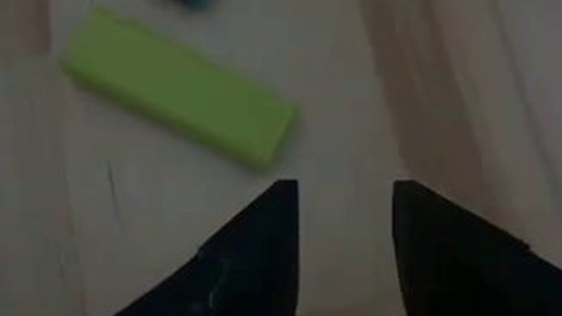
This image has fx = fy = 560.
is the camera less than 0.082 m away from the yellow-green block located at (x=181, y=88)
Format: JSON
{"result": false}
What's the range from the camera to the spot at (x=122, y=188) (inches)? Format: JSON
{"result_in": 7.3}
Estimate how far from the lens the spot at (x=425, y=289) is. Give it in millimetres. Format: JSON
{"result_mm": 87}
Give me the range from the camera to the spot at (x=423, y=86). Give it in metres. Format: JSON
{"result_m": 0.194}
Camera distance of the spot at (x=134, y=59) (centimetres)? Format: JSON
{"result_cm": 17.8}
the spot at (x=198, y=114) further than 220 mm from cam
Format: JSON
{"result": false}
